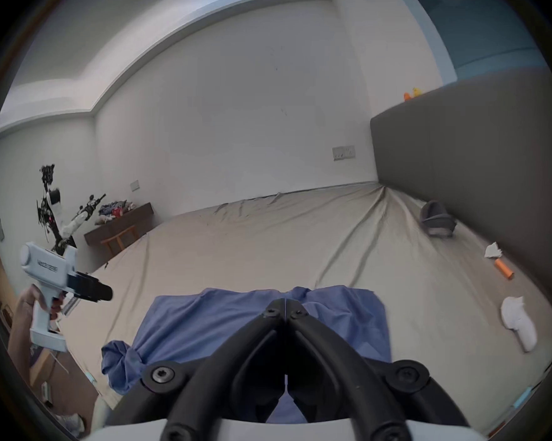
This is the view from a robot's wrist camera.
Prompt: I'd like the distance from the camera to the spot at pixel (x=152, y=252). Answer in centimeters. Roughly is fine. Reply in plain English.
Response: The estimated depth of the spot at pixel (x=152, y=252) from the camera is 84cm.

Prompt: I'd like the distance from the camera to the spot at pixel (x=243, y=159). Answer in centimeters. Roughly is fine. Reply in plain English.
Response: The estimated depth of the spot at pixel (x=243, y=159) from the camera is 139cm.

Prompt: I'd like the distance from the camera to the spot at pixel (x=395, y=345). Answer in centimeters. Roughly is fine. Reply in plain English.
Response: The estimated depth of the spot at pixel (x=395, y=345) from the camera is 19cm.

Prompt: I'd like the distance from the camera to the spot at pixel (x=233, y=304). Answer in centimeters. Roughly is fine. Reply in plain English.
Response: The estimated depth of the spot at pixel (x=233, y=304) from the camera is 38cm.

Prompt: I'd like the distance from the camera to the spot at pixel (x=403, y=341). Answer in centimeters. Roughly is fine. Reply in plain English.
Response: The estimated depth of the spot at pixel (x=403, y=341) from the camera is 19cm.

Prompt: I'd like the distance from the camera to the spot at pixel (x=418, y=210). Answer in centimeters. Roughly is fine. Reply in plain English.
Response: The estimated depth of the spot at pixel (x=418, y=210) from the camera is 59cm.

